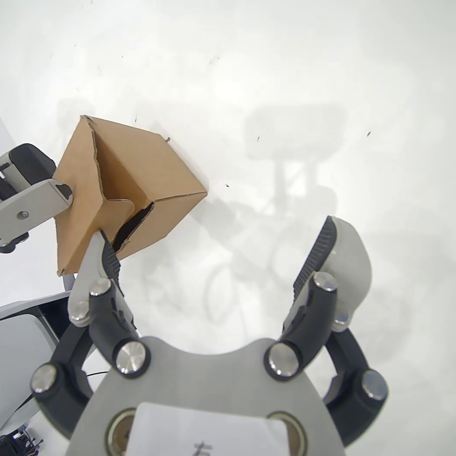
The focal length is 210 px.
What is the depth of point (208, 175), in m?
0.188
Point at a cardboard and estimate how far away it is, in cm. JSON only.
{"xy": [133, 189], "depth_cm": 12.4}
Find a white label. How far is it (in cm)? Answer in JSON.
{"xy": [162, 429], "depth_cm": 4.1}
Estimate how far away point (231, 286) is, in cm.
20.2
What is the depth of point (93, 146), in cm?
12.0
